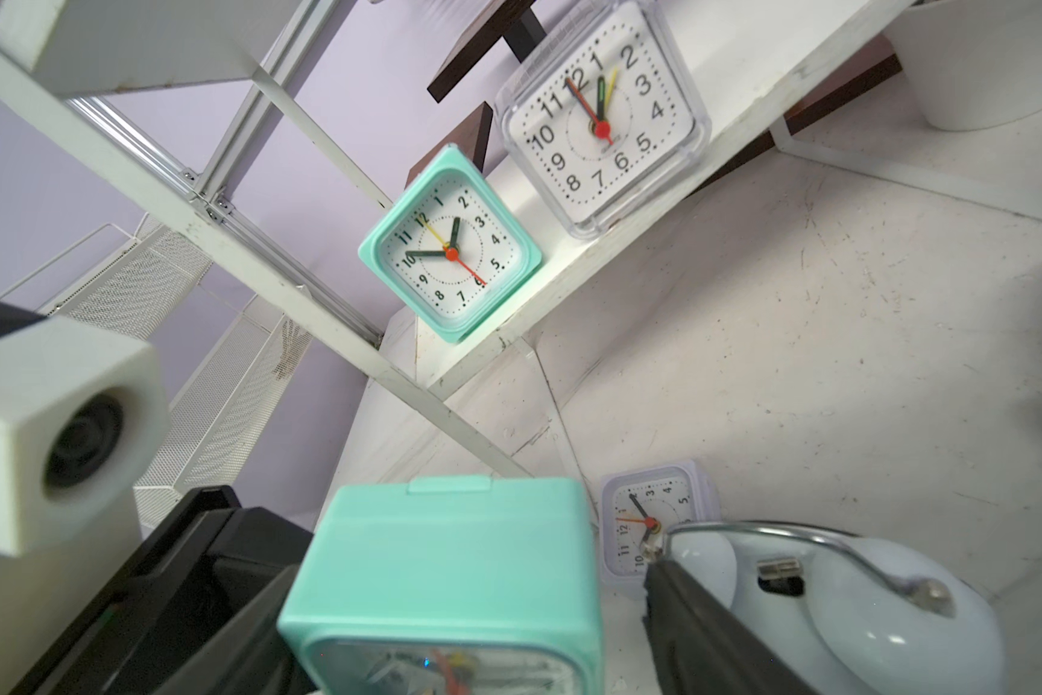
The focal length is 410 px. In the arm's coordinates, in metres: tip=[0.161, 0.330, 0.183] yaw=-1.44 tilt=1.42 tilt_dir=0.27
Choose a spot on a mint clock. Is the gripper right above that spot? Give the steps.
Mint clock: pixel (444, 551)
Where the gripper would land: (480, 585)
Offset right in the image ~ 0.013 m (as if seen from straight overhead; perspective puts the point's pixel left of the landing spot)
Offset up in the image ~ -0.006 m (as if seen from straight overhead; perspective puts the point's pixel above the landing spot)
Image right, in the arm's axes = (cos(yaw), sin(yaw)) = (cos(-1.44), sin(-1.44)) = (0.130, -0.991)
Image up, in the arm's axes = (-sin(yaw), cos(yaw)) = (0.991, 0.130)
Move = offset right * image right + offset up * image up = 0.013 * (0.130, -0.991) + (-0.006) * (0.991, 0.130) = (-0.004, -0.014) m
Goal = tip + move = (0.161, 0.330) + (-0.004, -0.014) = (0.157, 0.316) m
Length of the move = sqrt((-0.004)**2 + (-0.014)**2) = 0.015 m
Lined up (within 0.02 m)? 0.015 < 0.02, so yes
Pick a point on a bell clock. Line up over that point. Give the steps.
Bell clock: pixel (883, 602)
Where the gripper would land: (480, 585)
Offset right in the image ~ 0.067 m
Offset up in the image ~ 0.000 m
Image right, in the arm's axes = (cos(yaw), sin(yaw)) = (cos(-1.44), sin(-1.44)) = (0.130, -0.991)
Image up, in the arm's axes = (-sin(yaw), cos(yaw)) = (0.991, 0.130)
Move = offset right * image right + offset up * image up = 0.067 * (0.130, -0.991) + 0.000 * (0.991, 0.130) = (0.009, -0.066) m
Goal = tip + move = (0.161, 0.330) + (0.009, -0.066) = (0.170, 0.264) m
Length of the move = sqrt(0.009**2 + (-0.066)**2) = 0.067 m
Lined up before moving (within 0.02 m)? 0.067 >= 0.02, so no
